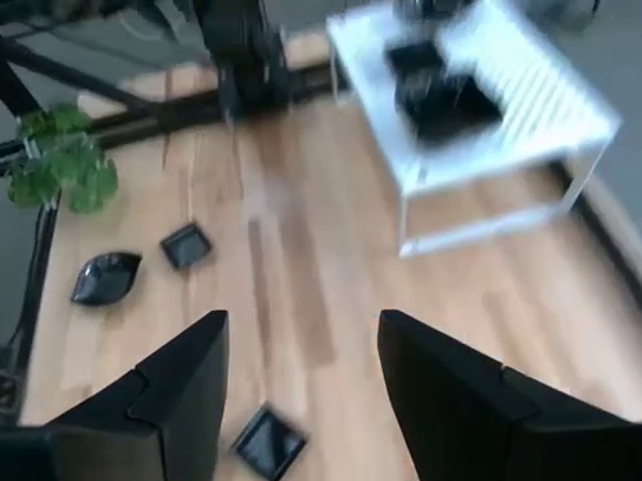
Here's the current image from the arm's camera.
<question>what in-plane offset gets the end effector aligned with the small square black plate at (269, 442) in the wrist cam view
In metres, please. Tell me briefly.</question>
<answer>Correction is 0.009 m left and 0.302 m down.</answer>
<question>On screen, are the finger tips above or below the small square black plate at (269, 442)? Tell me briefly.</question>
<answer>In the photo, the finger tips are above the small square black plate at (269, 442).</answer>
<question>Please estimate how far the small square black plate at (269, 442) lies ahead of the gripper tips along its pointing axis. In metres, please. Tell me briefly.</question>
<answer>0.275 m ahead.</answer>
